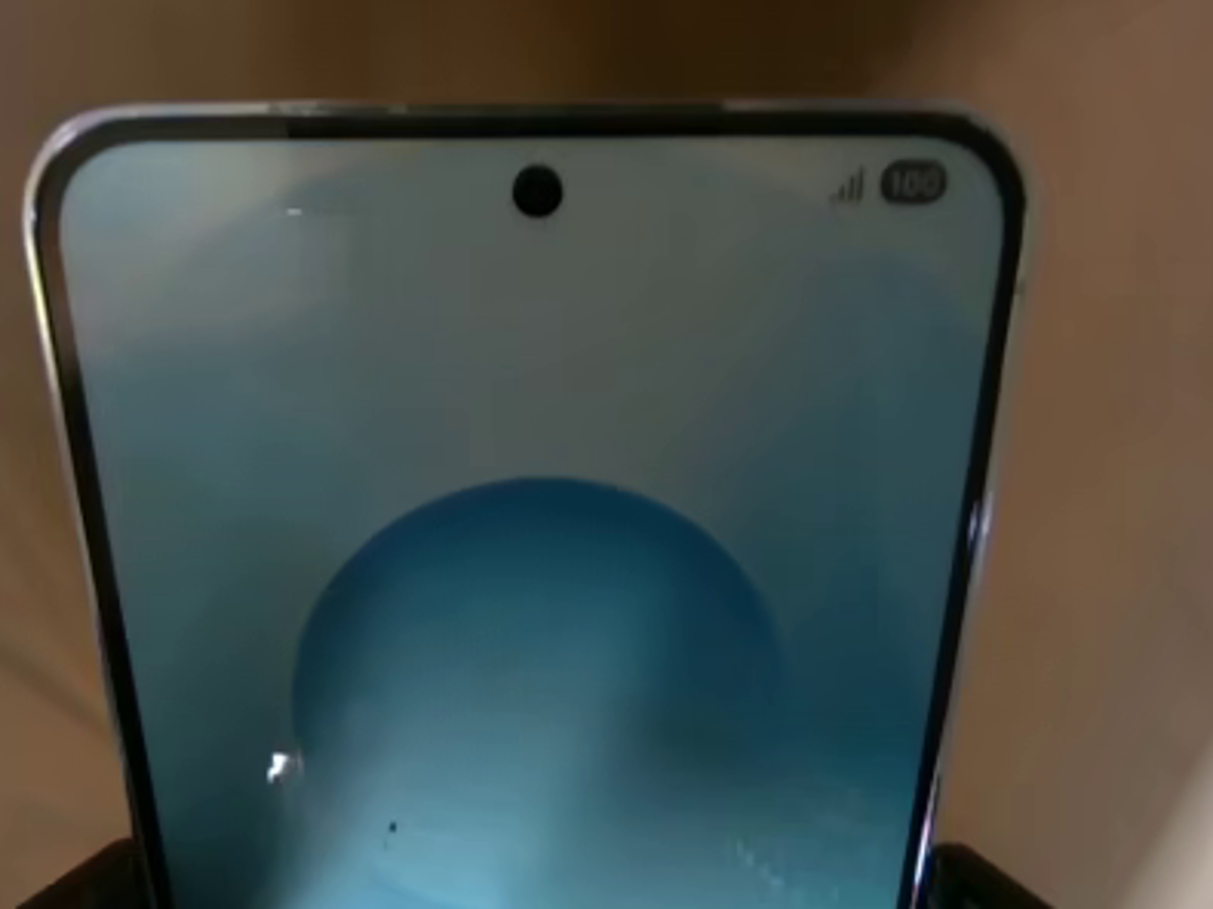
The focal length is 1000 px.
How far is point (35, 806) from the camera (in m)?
0.264
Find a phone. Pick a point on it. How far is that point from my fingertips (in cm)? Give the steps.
Where the fingertips would meet: pixel (517, 908), depth ~ 9.5 cm
Phone: pixel (523, 379), depth ~ 7.3 cm
Ahead = object depth - fingertip depth = 7.3 - 9.5 = -2.2 cm
Right of the fingertips ~ 0.1 cm
Down from the fingertips ~ -4.6 cm
Distance = sqrt(ahead**2 + right**2 + down**2) = sqrt((-2.2)**2 + 0.1**2 + (-4.6)**2) = 5.1 cm
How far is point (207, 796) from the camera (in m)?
0.084
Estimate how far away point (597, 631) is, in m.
0.080
